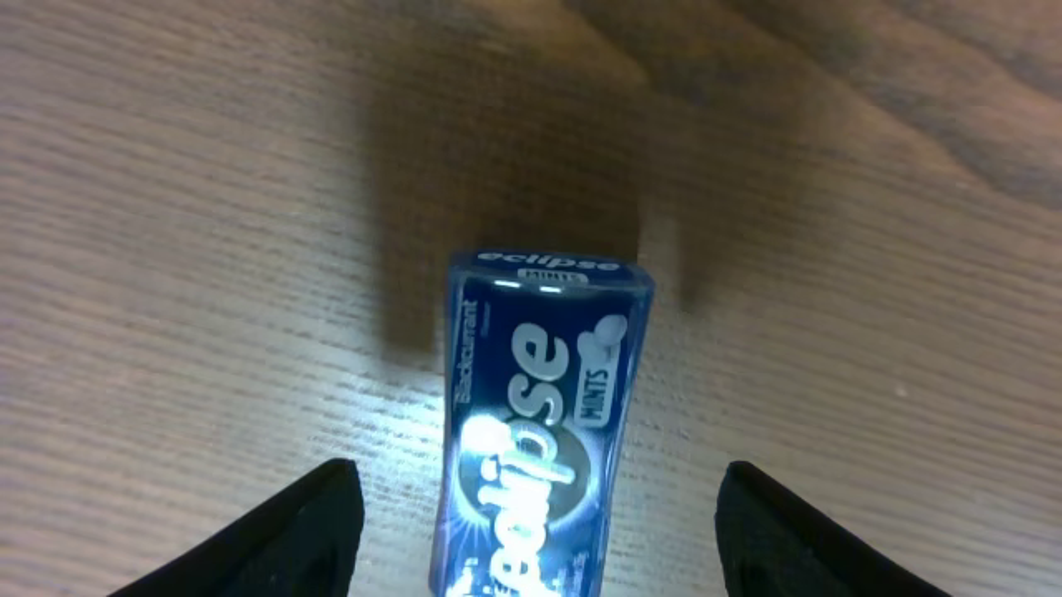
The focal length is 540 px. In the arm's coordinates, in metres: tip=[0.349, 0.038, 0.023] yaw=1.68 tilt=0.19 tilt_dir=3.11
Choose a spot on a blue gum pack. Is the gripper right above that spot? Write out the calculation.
Blue gum pack: pixel (548, 314)
Where the gripper would land: (528, 452)
Error right in the picture ≈ 0.004 m
Error up in the picture ≈ 0.029 m
Picture right, in the arm's axes = (cos(yaw), sin(yaw)) = (cos(1.68), sin(1.68)) = (-0.109, 0.994)
Picture up, in the arm's axes = (-sin(yaw), cos(yaw)) = (-0.994, -0.109)
Move = error right × picture right + error up × picture up = 0.004 × (-0.109, 0.994) + 0.029 × (-0.994, -0.109) = (-0.029, 0.001) m
New position = tip + move = (0.349, 0.038) + (-0.029, 0.001) = (0.320, 0.039) m
Distance to move = √((-0.029)² + 0.001²) = 0.029 m
Lined up (within 0.02 m)? 0.029 ≥ 0.02, so no
